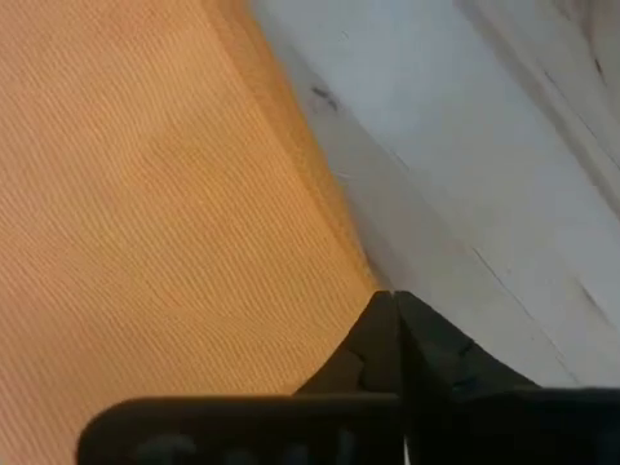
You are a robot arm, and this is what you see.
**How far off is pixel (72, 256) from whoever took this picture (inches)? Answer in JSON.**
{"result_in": 6}

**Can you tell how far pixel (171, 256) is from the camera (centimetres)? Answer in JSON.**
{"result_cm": 15}

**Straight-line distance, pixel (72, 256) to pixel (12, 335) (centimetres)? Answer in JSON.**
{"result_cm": 3}

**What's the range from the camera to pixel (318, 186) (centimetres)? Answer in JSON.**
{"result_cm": 14}

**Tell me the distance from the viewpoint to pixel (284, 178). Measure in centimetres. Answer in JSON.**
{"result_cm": 14}

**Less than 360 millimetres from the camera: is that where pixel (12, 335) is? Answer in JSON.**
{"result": true}

